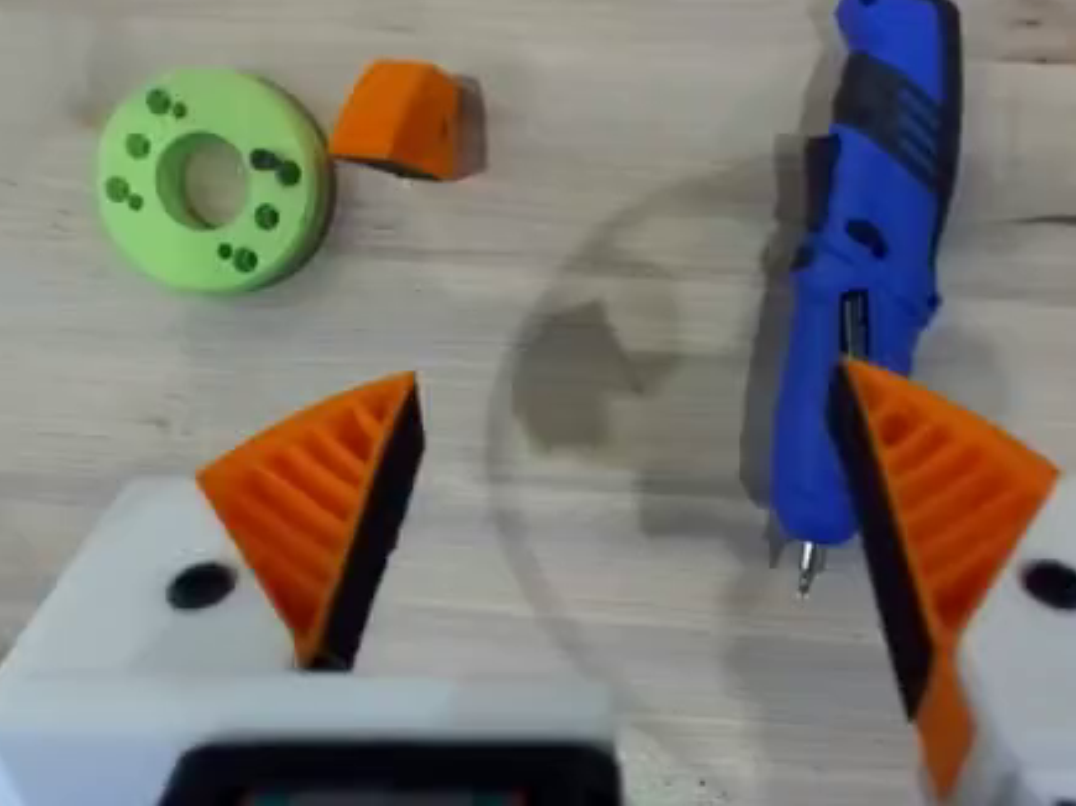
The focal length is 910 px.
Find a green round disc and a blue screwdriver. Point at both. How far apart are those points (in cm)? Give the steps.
Green round disc: at (191, 110), depth ≈ 34.7 cm
Blue screwdriver: at (884, 159), depth ≈ 31.8 cm
Gap across the image ≈ 25.8 cm
Depth gap = 34.7 - 31.8 = 2.9 cm
Straight-line distance = sqrt(gap across the image^2 + depth gap^2) = sqrt(25.8^2 + 2.9^2) = 26.0 cm
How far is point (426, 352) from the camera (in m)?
0.372
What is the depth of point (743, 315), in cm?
36.3
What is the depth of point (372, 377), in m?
0.375
